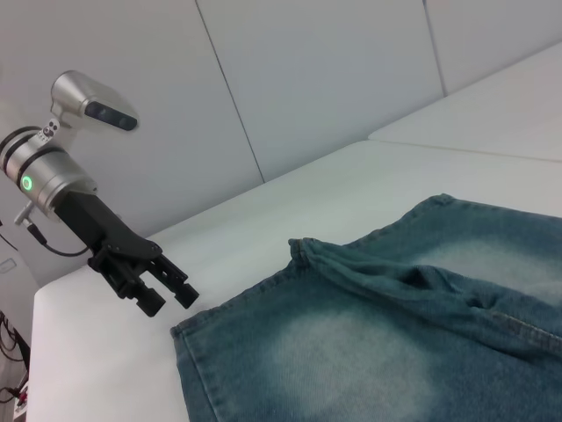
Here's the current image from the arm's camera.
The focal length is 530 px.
- From this vantage point, how far off is the hem at column 189, row 360? Use mm.
- about 465 millimeters
- Distance of point column 178, row 81 from the lens? Use mm.
- about 836 millimeters
- Please compare point column 234, row 126 and point column 351, row 267 and say which is nearer to the camera.
- point column 351, row 267
- what depth is point column 510, row 360 at
Use mm.
- about 332 millimeters
- Check whether the distance from the camera to point column 298, row 386 is below 310 millimeters.
- no
- Of the two, point column 454, row 17 and point column 439, row 148, which one is farther back?
- point column 454, row 17
